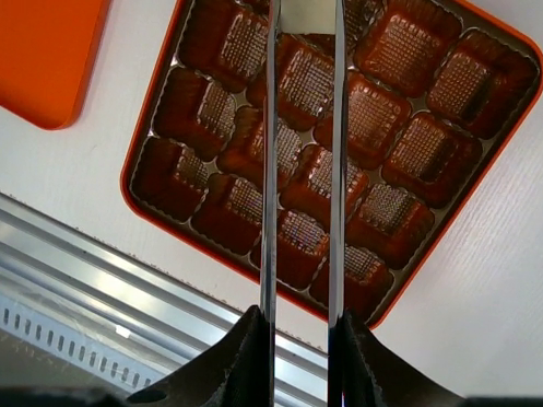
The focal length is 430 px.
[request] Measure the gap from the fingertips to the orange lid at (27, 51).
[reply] 29.5 cm
